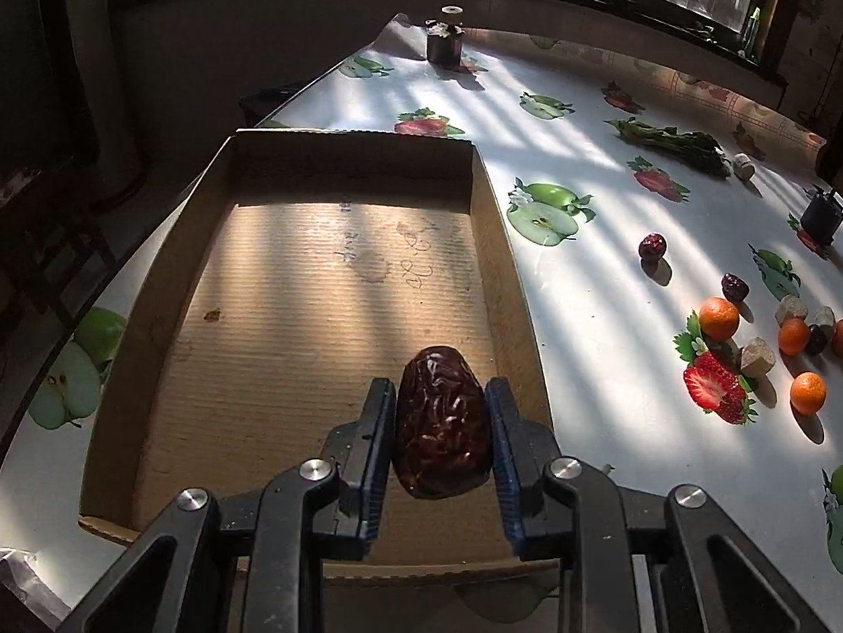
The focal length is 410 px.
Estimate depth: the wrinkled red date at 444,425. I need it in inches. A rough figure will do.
4 inches
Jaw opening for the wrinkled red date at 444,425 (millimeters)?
24 millimeters
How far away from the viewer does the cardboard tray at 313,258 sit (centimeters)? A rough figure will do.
27 centimeters
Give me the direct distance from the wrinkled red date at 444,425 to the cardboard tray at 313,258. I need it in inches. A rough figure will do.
8 inches
